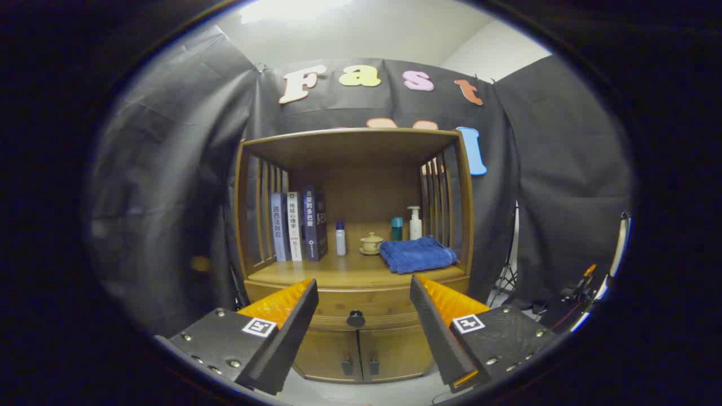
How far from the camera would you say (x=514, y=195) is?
2.665 ft

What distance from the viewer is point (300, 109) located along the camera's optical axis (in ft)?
2.59

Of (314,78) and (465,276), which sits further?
(314,78)

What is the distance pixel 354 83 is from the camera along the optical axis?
0.82 meters

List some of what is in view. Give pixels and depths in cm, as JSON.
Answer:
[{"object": "wooden cabinet", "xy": [463, 225], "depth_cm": 40.0}, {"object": "teal container", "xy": [397, 228], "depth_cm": 63.5}, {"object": "countertop", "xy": [316, 273], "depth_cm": 44.3}, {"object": "saucer", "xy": [366, 253], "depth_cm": 61.6}, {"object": "folded blue towel", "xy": [417, 255], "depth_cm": 43.2}, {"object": "small white bottle", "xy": [340, 238], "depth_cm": 62.1}]

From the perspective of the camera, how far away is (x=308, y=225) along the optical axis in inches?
21.69

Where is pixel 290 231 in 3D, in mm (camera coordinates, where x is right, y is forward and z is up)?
(-237, 550, -76)

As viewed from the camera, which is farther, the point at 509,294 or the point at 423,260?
the point at 509,294

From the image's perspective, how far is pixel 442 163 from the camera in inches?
19.73

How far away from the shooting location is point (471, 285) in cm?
80.8

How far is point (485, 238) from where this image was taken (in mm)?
803

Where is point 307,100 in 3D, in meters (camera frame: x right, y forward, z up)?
(-0.308, 0.791, 0.677)

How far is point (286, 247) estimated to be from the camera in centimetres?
54.5

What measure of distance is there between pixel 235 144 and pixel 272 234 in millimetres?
616

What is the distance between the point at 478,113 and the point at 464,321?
1.25m

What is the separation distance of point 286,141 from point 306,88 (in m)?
0.73

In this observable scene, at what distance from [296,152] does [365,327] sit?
0.56m

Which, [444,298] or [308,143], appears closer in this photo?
[444,298]
